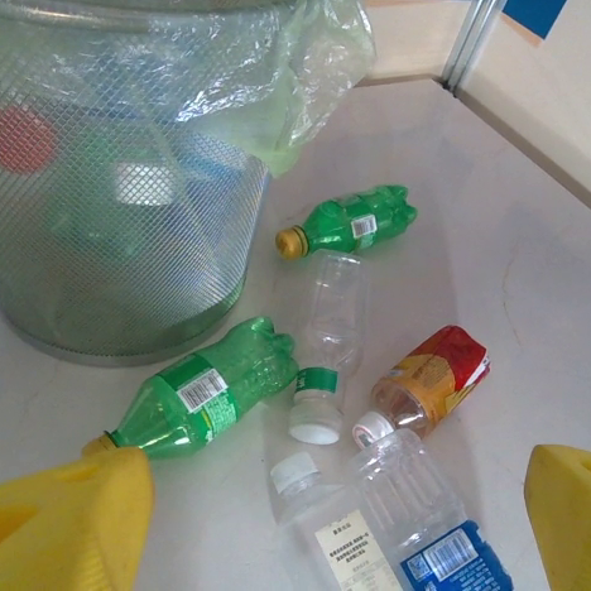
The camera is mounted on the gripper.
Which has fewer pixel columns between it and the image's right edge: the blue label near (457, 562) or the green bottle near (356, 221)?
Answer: the blue label
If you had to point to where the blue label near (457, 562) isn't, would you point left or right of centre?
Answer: left
